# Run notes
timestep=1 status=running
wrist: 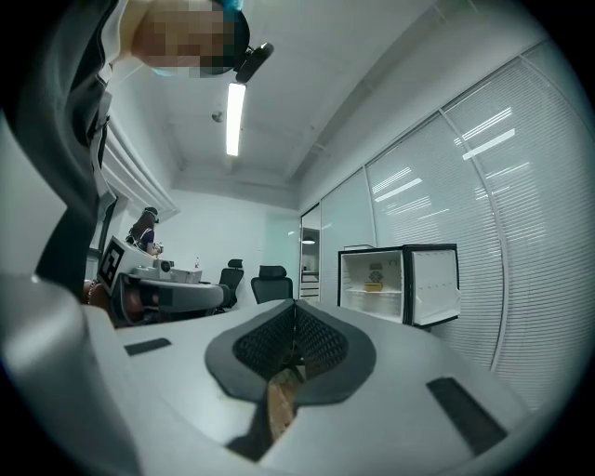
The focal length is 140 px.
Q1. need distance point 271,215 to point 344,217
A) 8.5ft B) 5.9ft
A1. B

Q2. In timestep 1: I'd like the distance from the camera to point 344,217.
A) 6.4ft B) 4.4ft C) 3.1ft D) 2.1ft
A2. A

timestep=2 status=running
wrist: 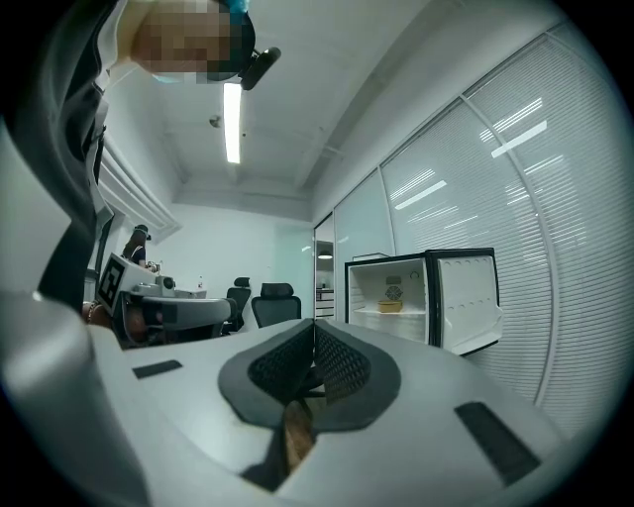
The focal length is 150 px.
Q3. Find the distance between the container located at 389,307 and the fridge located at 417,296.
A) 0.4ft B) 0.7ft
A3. B

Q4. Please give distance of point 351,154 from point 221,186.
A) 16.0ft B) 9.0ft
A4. B

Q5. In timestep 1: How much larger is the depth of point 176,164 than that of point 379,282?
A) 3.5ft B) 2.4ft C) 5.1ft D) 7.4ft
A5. C

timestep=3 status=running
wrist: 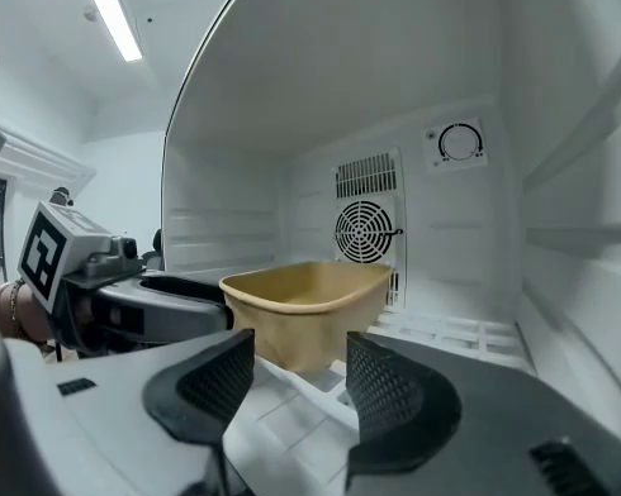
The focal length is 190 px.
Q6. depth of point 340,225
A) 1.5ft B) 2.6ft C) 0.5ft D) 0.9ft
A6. D

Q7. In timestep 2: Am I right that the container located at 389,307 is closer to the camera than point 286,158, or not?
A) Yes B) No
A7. A

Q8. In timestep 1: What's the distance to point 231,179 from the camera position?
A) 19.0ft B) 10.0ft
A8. B

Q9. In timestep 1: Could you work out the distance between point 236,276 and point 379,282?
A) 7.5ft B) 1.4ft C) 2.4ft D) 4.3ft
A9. A

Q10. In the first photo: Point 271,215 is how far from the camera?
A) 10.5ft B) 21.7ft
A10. A

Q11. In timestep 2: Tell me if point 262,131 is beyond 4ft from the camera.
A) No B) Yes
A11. B

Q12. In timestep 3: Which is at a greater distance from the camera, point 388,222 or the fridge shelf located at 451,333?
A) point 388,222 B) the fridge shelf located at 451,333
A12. A

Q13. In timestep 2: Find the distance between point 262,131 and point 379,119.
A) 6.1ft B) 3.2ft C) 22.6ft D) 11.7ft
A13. A

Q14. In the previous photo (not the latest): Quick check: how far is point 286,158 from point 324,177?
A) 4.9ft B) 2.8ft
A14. B

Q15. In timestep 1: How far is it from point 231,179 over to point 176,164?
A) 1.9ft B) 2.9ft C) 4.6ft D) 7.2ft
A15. C

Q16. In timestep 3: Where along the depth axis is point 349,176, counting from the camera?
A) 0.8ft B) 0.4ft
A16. A

